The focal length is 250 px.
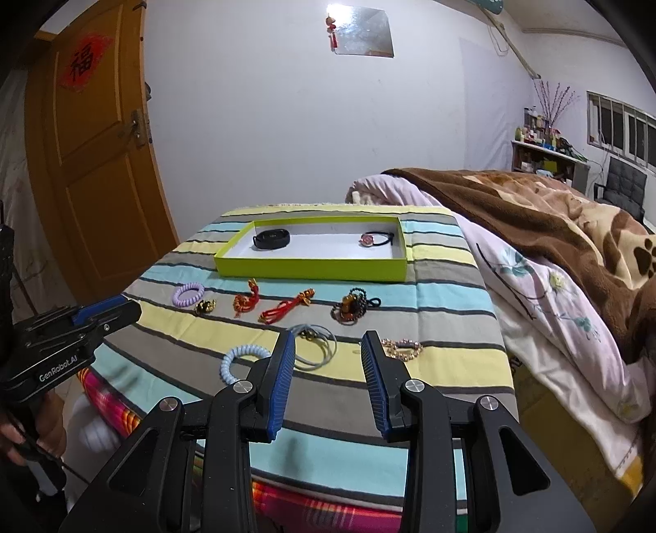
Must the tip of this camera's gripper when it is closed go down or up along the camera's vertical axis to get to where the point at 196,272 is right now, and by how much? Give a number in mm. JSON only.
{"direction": "up", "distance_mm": 41}

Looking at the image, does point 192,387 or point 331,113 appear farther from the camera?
point 331,113

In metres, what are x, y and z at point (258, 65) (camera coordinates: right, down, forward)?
(-0.371, -1.158, 1.000)

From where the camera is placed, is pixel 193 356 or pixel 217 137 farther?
pixel 217 137

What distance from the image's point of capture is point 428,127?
140.7 cm

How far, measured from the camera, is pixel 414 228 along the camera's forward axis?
44.1cm

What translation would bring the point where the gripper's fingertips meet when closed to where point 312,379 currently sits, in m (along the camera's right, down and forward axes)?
(-0.013, 0.056, 0.082)

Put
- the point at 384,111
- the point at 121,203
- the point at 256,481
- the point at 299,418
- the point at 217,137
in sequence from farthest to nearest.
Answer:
the point at 384,111
the point at 217,137
the point at 121,203
the point at 299,418
the point at 256,481

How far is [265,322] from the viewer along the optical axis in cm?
28.0

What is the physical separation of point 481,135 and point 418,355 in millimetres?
2120

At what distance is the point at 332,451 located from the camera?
15.1 cm

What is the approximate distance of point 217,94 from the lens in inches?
40.75

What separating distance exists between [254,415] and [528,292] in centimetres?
47.7

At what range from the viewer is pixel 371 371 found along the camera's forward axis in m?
0.092

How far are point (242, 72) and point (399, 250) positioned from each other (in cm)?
137.0

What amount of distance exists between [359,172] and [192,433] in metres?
1.600

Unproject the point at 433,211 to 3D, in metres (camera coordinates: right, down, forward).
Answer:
(0.237, -0.140, 0.508)

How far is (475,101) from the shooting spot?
4.439ft

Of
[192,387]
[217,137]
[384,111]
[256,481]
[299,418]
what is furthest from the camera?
[384,111]

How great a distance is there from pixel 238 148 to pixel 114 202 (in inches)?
29.35

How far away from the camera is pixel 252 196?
1.400 metres

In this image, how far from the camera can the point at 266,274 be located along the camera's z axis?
0.350 metres

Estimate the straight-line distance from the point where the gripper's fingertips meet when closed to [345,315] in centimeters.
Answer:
14.7

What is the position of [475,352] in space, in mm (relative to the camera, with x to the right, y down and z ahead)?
(145, 76, 207)

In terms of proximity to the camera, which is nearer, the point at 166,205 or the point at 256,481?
the point at 256,481

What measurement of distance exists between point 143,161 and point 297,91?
0.897 m

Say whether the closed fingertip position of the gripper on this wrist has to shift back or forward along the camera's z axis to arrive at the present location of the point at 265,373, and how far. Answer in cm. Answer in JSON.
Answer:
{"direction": "back", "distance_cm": 4.3}
